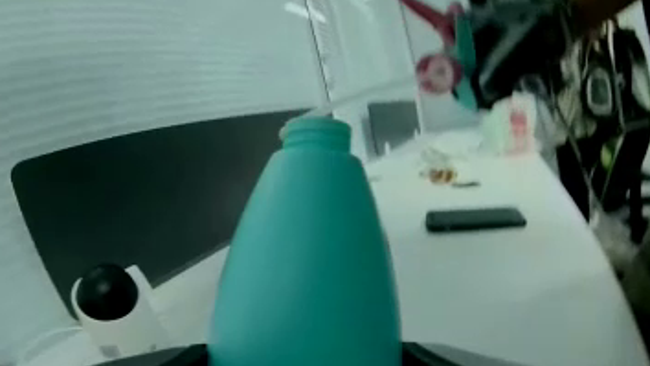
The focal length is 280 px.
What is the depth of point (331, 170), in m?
0.085
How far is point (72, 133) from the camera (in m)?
0.355
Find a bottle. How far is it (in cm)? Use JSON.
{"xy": [305, 311], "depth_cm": 7.1}
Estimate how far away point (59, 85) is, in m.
0.330
